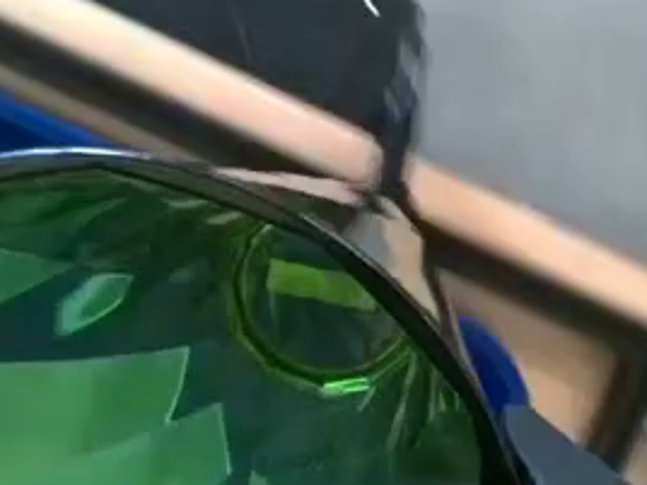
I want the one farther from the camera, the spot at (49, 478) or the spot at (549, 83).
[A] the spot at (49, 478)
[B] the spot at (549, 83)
B
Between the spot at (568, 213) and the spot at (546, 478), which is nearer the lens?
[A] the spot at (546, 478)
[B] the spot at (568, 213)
A
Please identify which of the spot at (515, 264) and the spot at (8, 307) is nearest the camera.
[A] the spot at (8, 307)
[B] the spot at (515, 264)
A
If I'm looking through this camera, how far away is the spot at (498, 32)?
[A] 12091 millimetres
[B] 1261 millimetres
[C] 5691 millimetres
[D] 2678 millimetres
B
